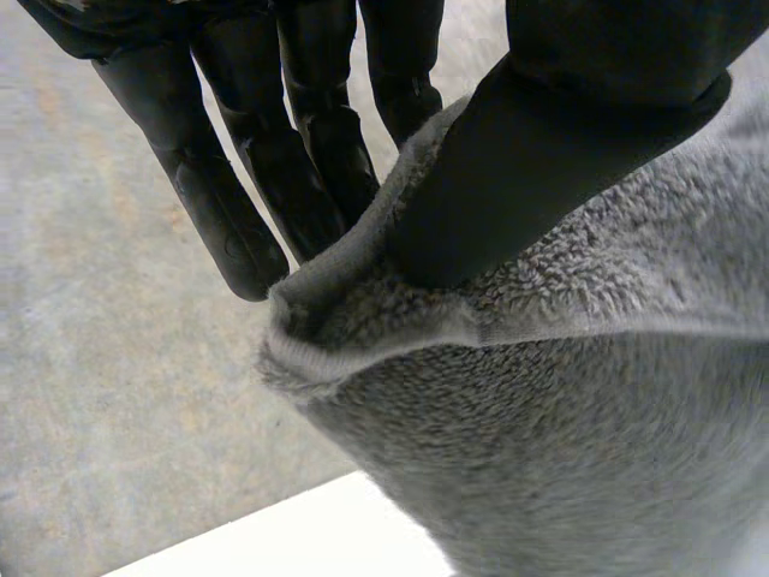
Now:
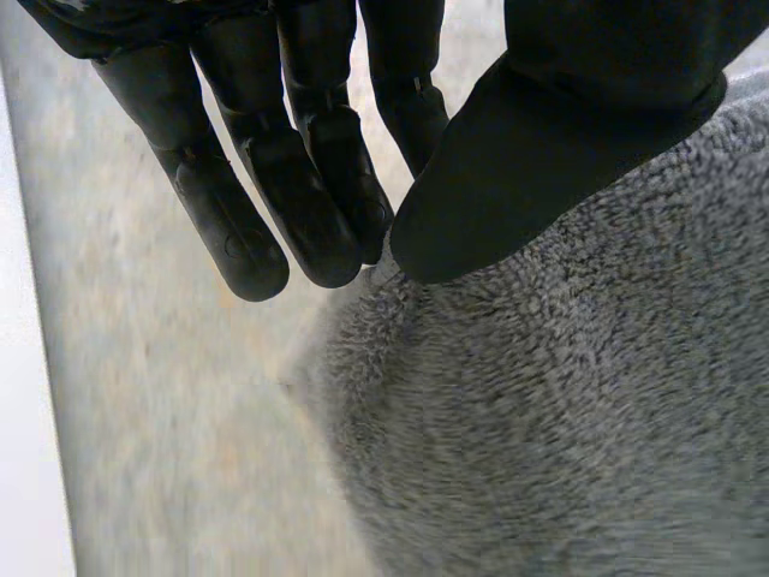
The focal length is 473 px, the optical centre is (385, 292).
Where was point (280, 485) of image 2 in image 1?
[105, 271]
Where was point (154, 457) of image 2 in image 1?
out of view
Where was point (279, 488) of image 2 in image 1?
[104, 274]
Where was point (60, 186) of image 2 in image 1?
out of view
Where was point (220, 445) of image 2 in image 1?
[47, 237]
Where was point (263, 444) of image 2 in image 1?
[89, 238]
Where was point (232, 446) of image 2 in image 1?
[59, 238]
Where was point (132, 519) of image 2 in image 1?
out of view
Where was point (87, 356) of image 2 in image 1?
out of view
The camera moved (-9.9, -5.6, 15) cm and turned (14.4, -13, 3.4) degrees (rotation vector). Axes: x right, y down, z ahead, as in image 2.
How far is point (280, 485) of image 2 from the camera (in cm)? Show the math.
In image 1: (105, 271)
Lens distortion: small
Corrected for the turn = (105, 271) rotated by (-14.4, 13, -3.4) degrees = (233, 400)
Shift in y = 400 − 485 = -85 px
Pixels from centre = 400 − 292 = 108 px
Depth = (focal length × move down − pixels from centre × move ahead) ÷ shift = (473 × (-5.6) − 108 × 15) ÷ (-85) = (-2648.8 − 1620) ÷ (-85) = -4268.8 ÷ (-85) = 50.2 cm
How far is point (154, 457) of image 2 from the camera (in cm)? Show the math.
In image 1: out of view, so can't triangulate
Depth by eye ≈ 50.7 cm
